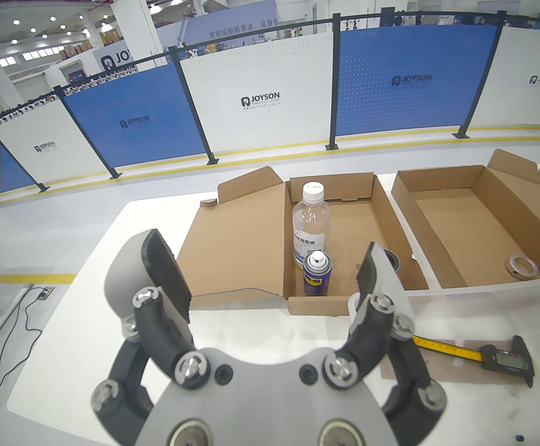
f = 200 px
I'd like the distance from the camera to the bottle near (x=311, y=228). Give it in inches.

roughly 12.4 in

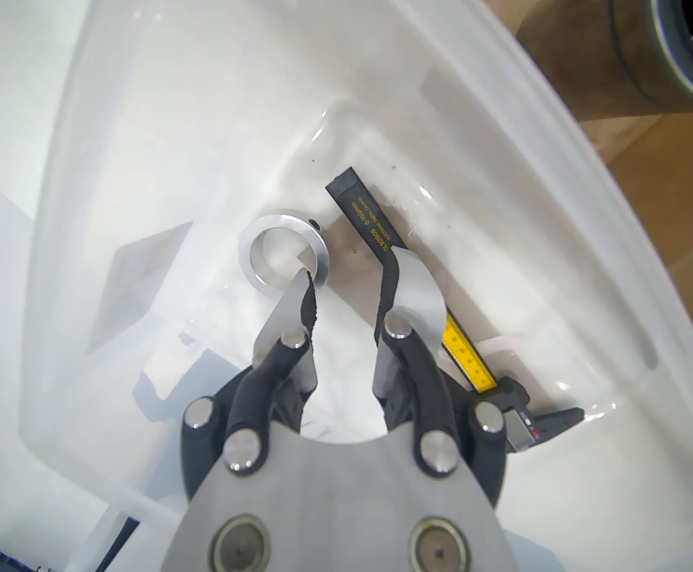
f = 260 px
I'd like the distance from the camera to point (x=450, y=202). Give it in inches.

roughly 5.0 in

